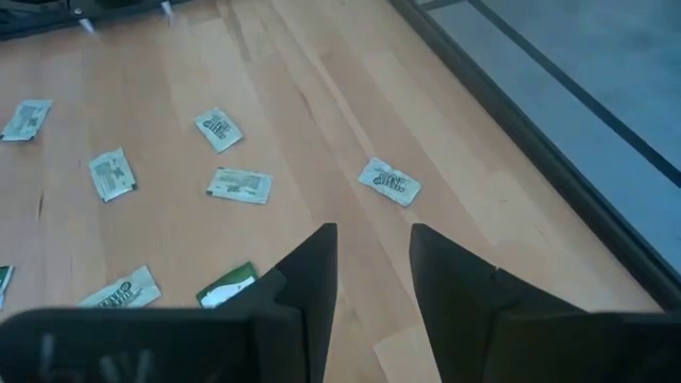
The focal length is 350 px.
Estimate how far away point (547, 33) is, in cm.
185.0
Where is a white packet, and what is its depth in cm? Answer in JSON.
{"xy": [237, 185], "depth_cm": 35.2}
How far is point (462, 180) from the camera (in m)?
0.360
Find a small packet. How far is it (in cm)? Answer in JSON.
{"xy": [386, 180], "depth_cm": 35.7}
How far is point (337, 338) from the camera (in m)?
0.280
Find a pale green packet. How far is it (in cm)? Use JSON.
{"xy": [114, 181], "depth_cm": 35.3}
